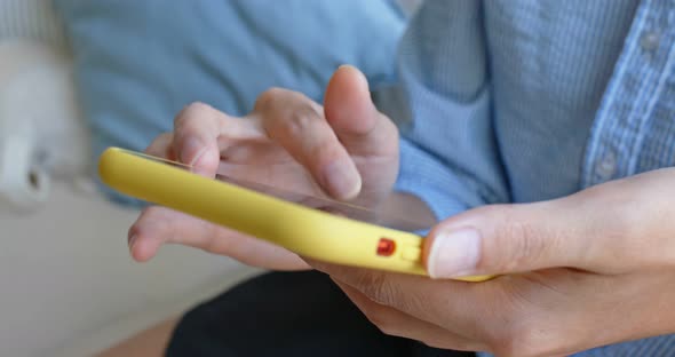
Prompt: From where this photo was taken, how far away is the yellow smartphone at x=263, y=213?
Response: Estimated at 29.3 centimeters.

